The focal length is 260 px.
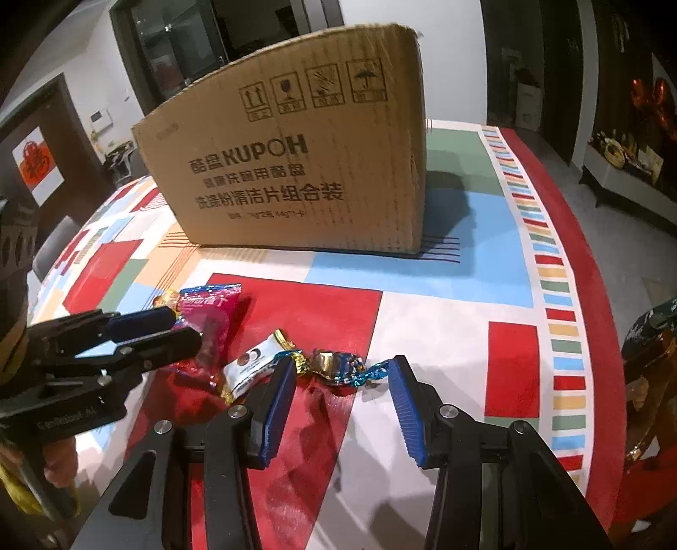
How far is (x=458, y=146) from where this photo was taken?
30.4cm

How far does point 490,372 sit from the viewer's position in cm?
12.6

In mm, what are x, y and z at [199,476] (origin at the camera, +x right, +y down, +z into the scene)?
(-90, 115, 114)

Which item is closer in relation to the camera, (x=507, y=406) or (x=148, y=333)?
(x=507, y=406)

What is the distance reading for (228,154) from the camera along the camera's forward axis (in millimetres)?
148

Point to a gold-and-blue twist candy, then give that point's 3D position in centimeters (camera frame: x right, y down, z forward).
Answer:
(339, 366), at (-0.2, 3.7, 12.5)

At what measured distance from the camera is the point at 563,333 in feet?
0.408

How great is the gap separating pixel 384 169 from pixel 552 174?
2.317 metres

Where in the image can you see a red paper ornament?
[36,167]

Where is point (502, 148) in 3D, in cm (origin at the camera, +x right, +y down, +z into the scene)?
(23.6, -21.2, 29.1)

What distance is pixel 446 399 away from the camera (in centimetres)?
12.3

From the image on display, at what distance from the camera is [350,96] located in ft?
0.338

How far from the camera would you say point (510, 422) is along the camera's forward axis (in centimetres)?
10.5

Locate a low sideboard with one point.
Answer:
(631, 178)

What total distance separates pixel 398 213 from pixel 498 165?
0.724ft

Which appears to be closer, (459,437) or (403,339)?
(459,437)

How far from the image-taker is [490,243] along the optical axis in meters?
0.182

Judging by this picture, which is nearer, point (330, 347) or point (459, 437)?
point (459, 437)

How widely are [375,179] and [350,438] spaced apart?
0.469ft

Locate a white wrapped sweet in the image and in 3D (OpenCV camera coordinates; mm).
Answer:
[250, 368], at (-55, 46, 144)

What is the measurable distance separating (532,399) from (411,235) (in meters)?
0.129
